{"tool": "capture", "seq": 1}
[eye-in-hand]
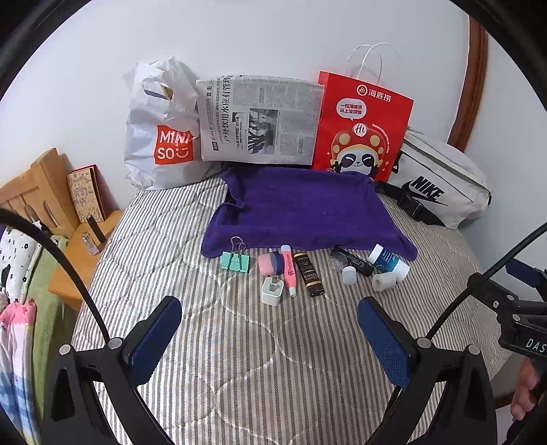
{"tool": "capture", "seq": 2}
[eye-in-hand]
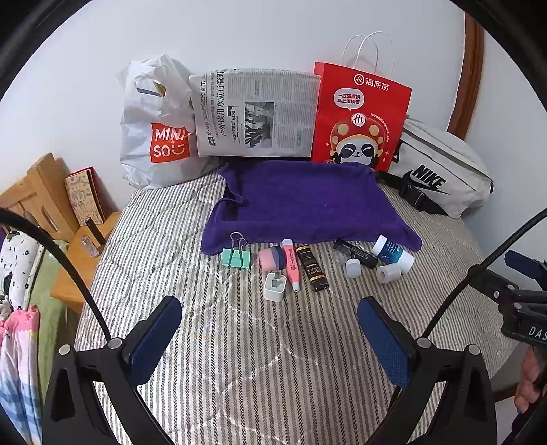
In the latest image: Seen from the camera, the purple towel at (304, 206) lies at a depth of 39.9 cm.
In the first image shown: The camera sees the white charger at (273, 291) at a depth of 26.5 cm.
